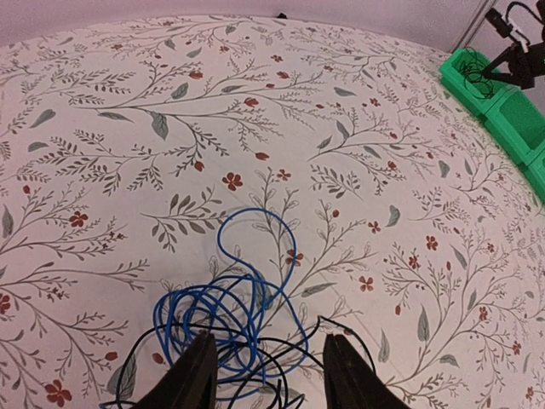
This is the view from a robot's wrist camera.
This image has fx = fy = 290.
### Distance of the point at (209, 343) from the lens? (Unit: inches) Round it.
3 inches.

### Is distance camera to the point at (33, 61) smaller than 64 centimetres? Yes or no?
Yes.

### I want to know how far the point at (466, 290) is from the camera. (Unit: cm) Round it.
23 centimetres.

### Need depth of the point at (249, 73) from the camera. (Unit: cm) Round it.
32 centimetres.

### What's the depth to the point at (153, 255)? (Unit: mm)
189 millimetres.

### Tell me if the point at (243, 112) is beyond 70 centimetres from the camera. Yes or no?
No.

